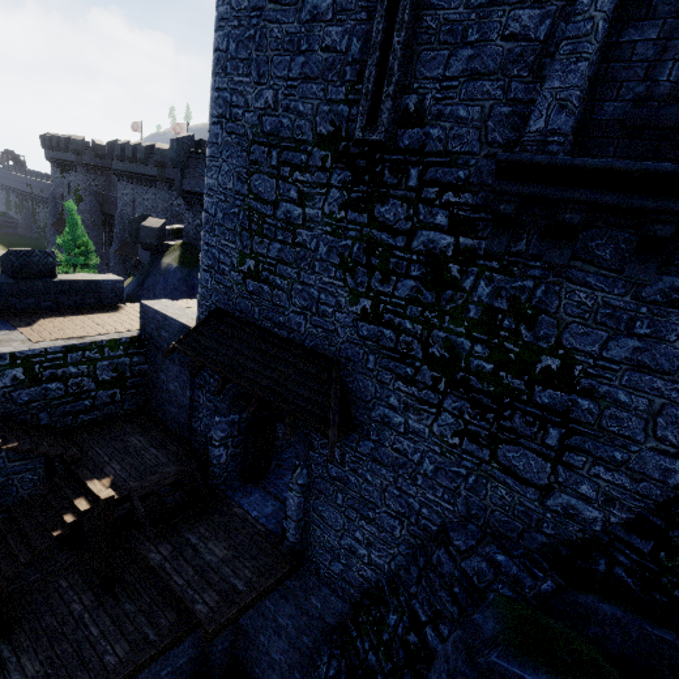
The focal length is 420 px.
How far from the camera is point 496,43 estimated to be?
6.66m

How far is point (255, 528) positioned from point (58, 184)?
67.7 meters

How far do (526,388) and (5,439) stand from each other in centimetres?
1187

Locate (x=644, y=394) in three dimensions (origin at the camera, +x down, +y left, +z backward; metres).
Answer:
(0.80, -4.24, -6.06)

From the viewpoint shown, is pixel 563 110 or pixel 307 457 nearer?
pixel 563 110

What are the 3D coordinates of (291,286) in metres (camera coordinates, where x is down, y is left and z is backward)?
(-1.20, 1.12, -9.73)

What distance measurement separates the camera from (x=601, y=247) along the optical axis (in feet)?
20.3

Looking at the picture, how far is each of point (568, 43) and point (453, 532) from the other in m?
7.85

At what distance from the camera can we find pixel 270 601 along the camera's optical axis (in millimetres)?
11670

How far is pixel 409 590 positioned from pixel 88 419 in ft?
35.7

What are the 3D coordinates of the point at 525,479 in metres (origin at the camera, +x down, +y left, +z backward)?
(2.39, -3.14, -7.13)

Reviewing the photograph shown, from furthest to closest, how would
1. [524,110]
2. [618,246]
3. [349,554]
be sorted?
[349,554] > [524,110] > [618,246]

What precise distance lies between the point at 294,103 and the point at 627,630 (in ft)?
35.3

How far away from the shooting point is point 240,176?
1024cm

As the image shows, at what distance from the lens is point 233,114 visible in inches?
398

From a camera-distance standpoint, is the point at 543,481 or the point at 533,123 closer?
the point at 533,123

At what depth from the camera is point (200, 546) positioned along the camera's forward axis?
10279 mm

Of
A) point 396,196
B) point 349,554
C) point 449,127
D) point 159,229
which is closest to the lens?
point 449,127

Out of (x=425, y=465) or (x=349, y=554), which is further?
(x=349, y=554)

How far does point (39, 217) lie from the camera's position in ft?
241

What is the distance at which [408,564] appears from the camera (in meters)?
8.69

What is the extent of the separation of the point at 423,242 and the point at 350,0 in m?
4.56

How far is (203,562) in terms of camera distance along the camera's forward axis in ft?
32.3
